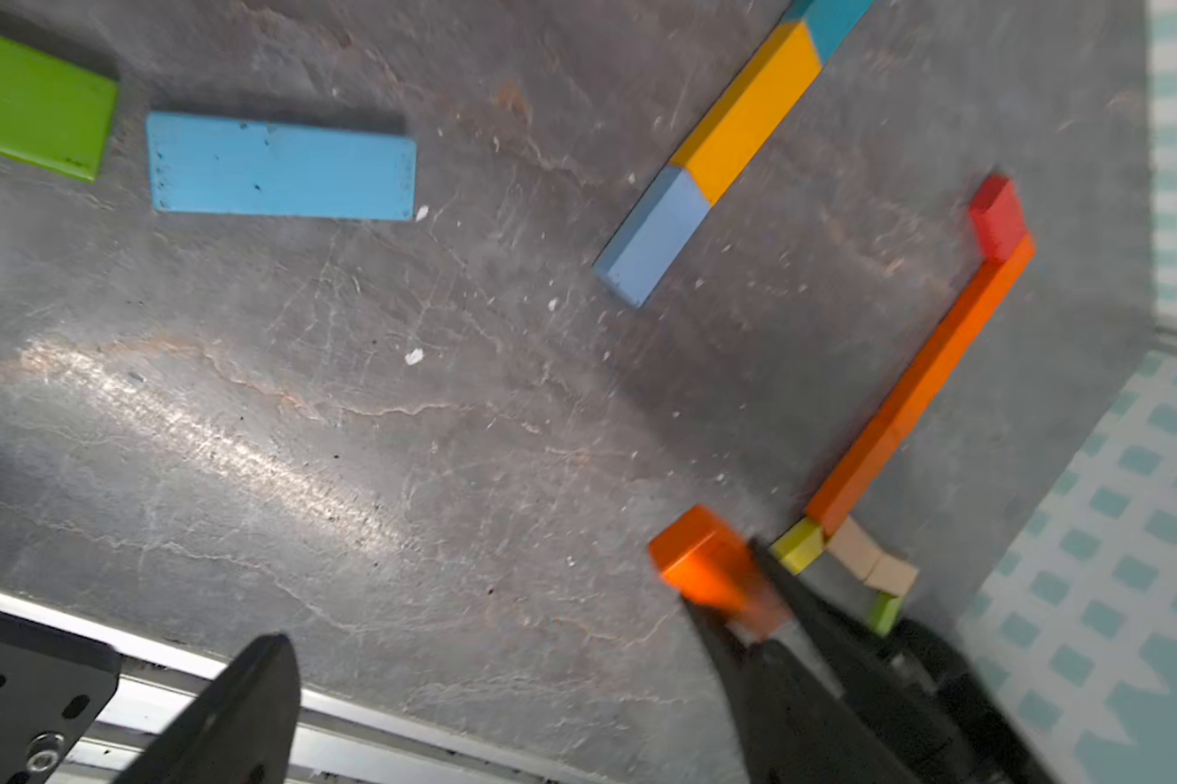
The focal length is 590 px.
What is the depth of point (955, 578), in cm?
65.3
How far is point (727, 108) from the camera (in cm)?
28.8
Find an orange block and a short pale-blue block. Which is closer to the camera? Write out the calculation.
Orange block: pixel (705, 561), depth ≈ 22.8 cm
Short pale-blue block: pixel (226, 166), depth ≈ 19.6 cm
Compare the depths: 19.6 < 22.8
Answer: short pale-blue block
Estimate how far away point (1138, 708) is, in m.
0.61
